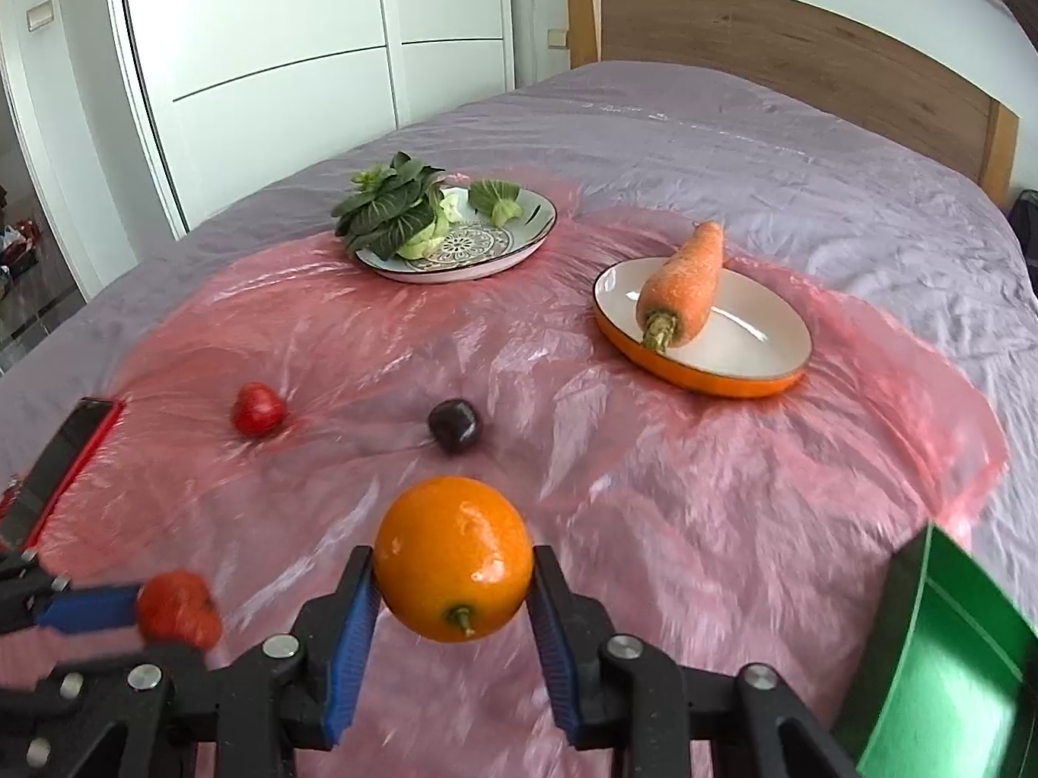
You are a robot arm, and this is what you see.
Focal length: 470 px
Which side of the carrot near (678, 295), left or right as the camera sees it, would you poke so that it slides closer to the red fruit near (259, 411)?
right

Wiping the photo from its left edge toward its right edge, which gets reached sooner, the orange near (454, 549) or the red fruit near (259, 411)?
the red fruit

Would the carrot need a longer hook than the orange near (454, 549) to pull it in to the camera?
yes

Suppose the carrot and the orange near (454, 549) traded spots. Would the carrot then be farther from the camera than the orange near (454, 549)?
no

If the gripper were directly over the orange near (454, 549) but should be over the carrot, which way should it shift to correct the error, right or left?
right

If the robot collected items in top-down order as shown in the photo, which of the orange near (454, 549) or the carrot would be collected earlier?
the carrot

